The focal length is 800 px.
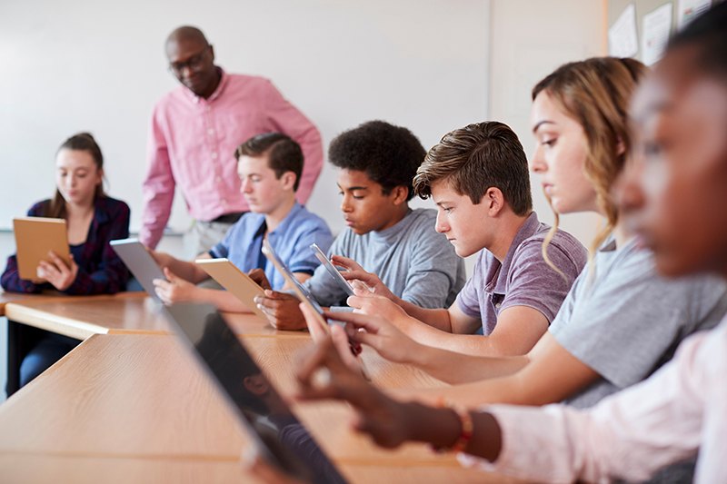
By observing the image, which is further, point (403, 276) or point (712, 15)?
point (403, 276)

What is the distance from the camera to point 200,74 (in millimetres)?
3480

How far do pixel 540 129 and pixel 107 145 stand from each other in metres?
3.32

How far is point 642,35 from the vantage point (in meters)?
3.30

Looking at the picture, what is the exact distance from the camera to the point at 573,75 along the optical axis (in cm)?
112

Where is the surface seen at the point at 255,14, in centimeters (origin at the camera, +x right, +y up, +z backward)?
(-54, 113, -399)

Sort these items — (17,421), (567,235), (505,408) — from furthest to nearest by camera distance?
1. (567,235)
2. (17,421)
3. (505,408)

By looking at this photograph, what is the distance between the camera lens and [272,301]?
200cm

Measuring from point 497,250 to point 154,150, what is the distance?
93.6 inches

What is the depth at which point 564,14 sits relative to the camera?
394 centimetres

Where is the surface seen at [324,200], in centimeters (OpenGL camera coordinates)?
(-19, 21, -399)

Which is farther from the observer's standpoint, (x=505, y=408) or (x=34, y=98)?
(x=34, y=98)

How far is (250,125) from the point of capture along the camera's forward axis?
358 cm

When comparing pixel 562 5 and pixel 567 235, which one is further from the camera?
pixel 562 5

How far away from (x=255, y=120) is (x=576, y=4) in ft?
5.53

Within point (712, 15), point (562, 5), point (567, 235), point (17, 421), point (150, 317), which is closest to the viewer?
point (712, 15)

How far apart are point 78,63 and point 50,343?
5.66 feet

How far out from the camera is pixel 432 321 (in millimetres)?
1953

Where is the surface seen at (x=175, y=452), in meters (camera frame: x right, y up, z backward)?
(-0.23, -0.25, -0.97)

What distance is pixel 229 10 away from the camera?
157 inches

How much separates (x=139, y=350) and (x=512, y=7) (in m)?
2.91

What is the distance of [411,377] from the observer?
1420 mm

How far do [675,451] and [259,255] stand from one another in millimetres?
2212
